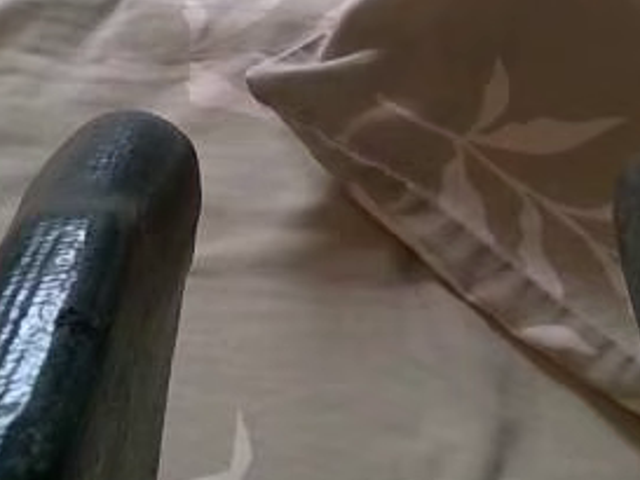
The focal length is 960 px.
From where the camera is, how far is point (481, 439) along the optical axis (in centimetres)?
31.7

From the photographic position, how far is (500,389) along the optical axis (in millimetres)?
327

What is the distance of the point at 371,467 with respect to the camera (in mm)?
313

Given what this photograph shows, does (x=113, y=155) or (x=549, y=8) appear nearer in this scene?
(x=113, y=155)

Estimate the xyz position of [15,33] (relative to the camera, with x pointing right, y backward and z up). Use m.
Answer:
(-0.137, -0.422, 0.093)

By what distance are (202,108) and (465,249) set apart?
0.421ft

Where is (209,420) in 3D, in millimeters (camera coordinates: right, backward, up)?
(-36, -323, -59)

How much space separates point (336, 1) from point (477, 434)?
0.676ft

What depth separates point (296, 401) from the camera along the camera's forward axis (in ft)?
1.07

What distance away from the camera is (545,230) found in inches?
13.34

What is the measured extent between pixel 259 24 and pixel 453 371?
0.18 meters

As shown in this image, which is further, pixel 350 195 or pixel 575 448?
pixel 350 195

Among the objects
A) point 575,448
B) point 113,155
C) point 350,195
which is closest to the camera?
point 113,155

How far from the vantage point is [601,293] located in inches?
12.87

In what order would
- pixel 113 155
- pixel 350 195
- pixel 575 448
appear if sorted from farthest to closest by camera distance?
pixel 350 195 → pixel 575 448 → pixel 113 155

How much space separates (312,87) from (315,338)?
9.0cm

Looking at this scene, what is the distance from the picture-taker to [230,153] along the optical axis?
383 mm

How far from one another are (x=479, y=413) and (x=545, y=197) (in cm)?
7.9

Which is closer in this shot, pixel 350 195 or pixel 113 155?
pixel 113 155

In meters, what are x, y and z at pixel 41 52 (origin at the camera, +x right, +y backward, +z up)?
(-0.124, -0.416, 0.083)

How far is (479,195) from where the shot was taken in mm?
348

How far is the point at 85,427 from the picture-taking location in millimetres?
63

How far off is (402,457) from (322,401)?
3.3 centimetres
